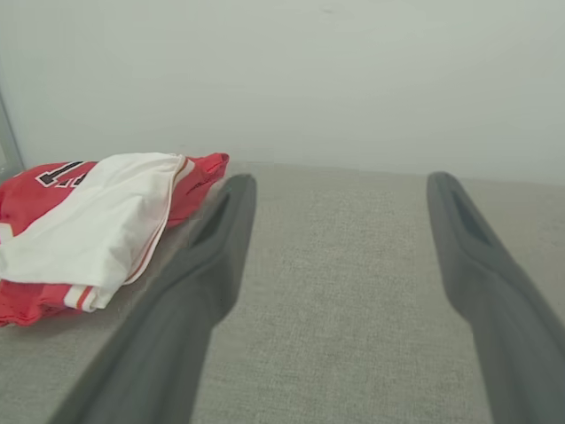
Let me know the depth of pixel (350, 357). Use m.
0.272 meters.
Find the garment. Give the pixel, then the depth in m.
(58, 242), 0.336 meters
